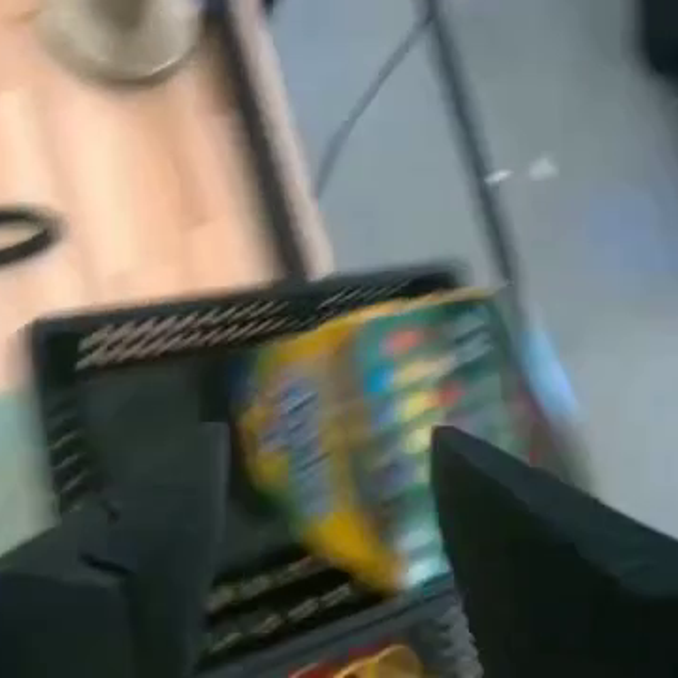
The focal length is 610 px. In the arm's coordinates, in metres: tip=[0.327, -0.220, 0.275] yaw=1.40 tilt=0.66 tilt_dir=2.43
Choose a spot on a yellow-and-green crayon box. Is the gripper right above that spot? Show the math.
Yellow-and-green crayon box: at (387, 432)
Going straight down, the gripper lands at: (123, 456)
Offset right in the picture ≈ 0.033 m
Offset up in the picture ≈ 0.005 m
Picture right, in the arm's axes = (cos(yaw), sin(yaw)) = (cos(1.40), sin(1.40)) = (0.170, 0.985)
Picture up, in the arm's axes = (-sin(yaw), cos(yaw)) = (-0.985, 0.170)
Move = offset right · picture right + offset up · picture up = 0.033 · (0.170, 0.985) + 0.005 · (-0.985, 0.170) = (0.001, 0.033) m
New position = tip + move = (0.327, -0.220) + (0.001, 0.033) = (0.328, -0.187) m
Distance to move = √(0.001² + 0.033²) = 0.033 m
Lined up (within 0.02 m)? 0.033 ≥ 0.02, so no
